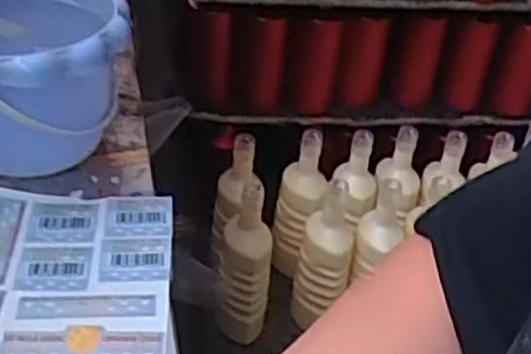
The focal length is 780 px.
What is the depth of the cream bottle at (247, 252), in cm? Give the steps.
Opposite edges: (253, 179), (237, 343)
Real size: about 25.4 cm
Apparent size = sqrt((253 - 237)^2 + (343 - 179)^2) = 165 px
Depth = focal length * real size / apparent size = 780 * 25.4 / 165 = 120.1 cm
